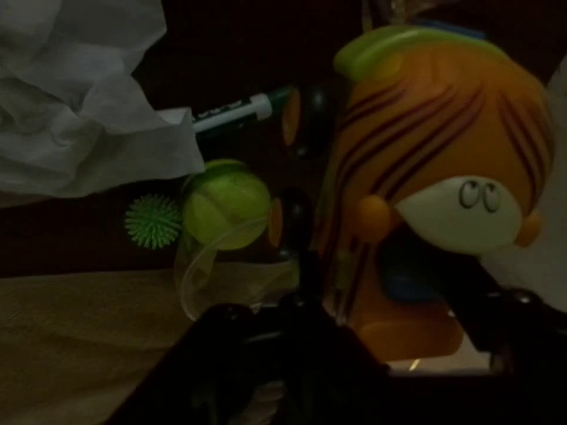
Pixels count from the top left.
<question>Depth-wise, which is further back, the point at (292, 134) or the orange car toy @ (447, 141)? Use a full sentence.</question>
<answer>Of the point at (292, 134) and the orange car toy @ (447, 141), the more remote from the camera is the point at (292, 134).</answer>
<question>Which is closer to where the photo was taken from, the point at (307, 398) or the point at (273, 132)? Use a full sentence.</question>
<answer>Checking the point at (307, 398) against the point at (273, 132), the one with less depth is the point at (307, 398).</answer>
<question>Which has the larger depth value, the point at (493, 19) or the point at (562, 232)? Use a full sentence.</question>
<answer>Seen from the camera, of the point at (493, 19) and the point at (562, 232) the further one is the point at (562, 232).</answer>
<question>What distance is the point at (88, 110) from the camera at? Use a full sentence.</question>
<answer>By my estimate, the point at (88, 110) is 24.2 centimeters from the camera.</answer>
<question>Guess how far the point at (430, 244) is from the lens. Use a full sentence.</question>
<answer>In camera coordinates, the point at (430, 244) has a depth of 14.0 centimeters.</answer>
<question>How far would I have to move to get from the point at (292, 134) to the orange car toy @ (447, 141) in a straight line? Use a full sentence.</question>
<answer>As the crow flies, the point at (292, 134) to the orange car toy @ (447, 141) is 5.2 centimeters.</answer>
